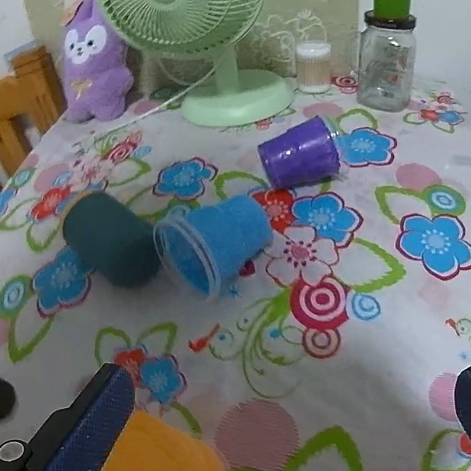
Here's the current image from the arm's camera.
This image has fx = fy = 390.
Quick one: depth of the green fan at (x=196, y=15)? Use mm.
366 millimetres, roughly.
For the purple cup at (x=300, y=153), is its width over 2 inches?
Yes.
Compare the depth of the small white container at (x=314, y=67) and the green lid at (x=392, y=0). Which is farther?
The small white container, by depth.
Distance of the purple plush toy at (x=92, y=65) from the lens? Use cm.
Approximately 50.7 centimetres.
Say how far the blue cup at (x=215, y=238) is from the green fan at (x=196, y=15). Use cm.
About 27.4 centimetres, straight-line.
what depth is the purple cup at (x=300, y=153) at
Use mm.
Looks like 379 millimetres.
